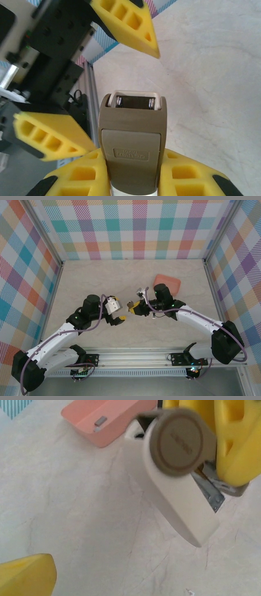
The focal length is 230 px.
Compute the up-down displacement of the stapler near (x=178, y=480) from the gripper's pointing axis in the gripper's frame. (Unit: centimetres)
up by 3.3
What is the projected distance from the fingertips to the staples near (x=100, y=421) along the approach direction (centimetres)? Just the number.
41.4
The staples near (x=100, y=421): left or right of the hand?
left
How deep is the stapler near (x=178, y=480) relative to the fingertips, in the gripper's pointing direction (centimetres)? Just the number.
1.3
